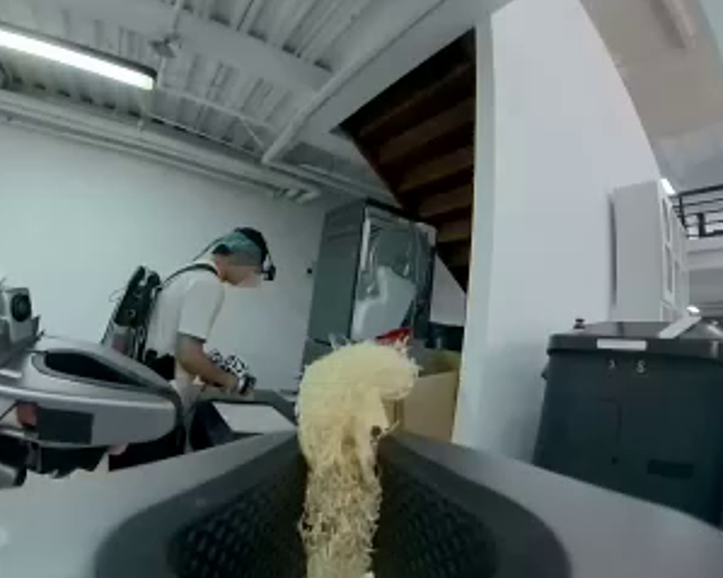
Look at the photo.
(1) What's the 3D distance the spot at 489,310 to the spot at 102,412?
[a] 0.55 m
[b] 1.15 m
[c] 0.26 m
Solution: [b] 1.15 m
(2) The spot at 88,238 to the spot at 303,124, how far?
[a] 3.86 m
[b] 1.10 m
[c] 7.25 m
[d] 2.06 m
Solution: [d] 2.06 m
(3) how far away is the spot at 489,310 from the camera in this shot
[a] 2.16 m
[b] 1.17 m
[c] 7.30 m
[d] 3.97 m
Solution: [b] 1.17 m
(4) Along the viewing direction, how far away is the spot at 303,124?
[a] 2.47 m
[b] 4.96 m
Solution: [a] 2.47 m
